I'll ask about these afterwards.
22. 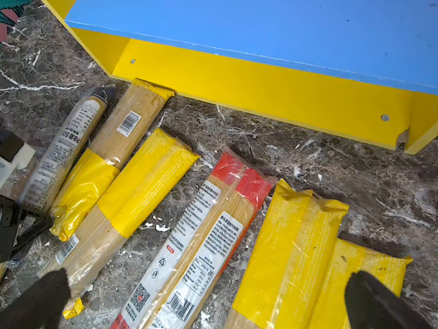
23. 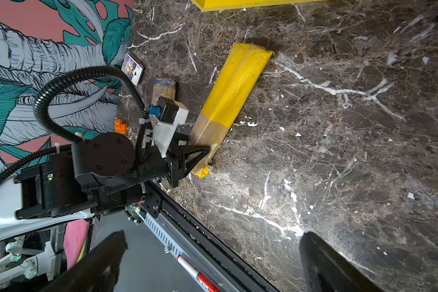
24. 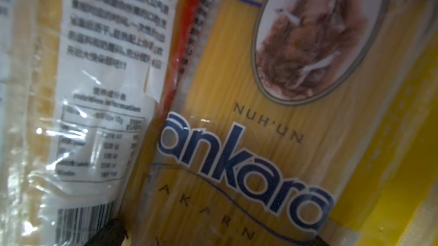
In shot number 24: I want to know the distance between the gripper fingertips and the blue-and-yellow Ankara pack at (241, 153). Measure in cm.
4.8 centimetres, roughly.
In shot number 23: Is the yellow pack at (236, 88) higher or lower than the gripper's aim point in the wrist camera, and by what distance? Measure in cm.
Estimate: 2.3 centimetres up.
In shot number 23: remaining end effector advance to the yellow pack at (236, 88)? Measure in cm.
I'd say 26.6 centimetres.
